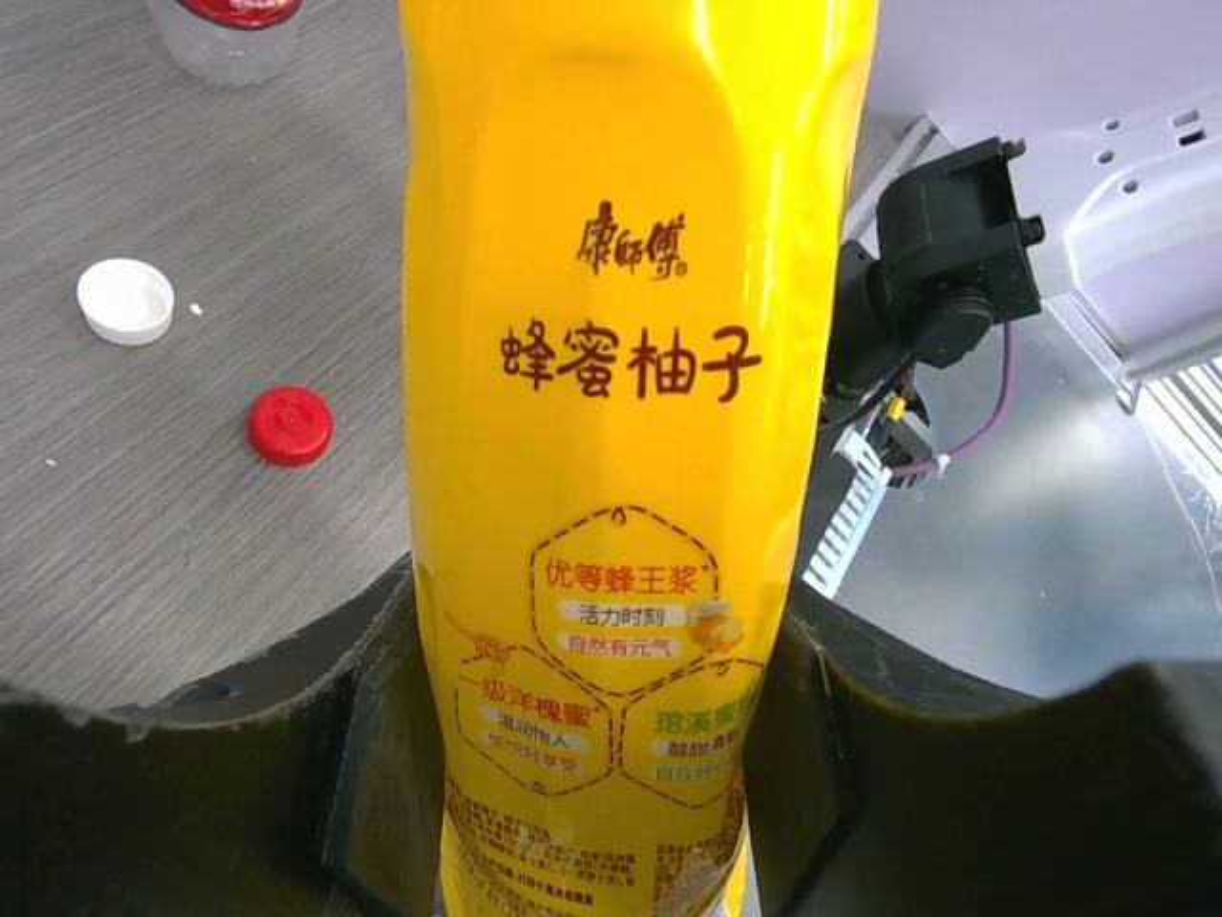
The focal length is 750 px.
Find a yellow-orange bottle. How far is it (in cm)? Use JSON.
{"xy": [631, 163], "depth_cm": 6.8}
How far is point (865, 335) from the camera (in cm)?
41.4
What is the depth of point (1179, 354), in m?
0.630
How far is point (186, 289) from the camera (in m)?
0.306
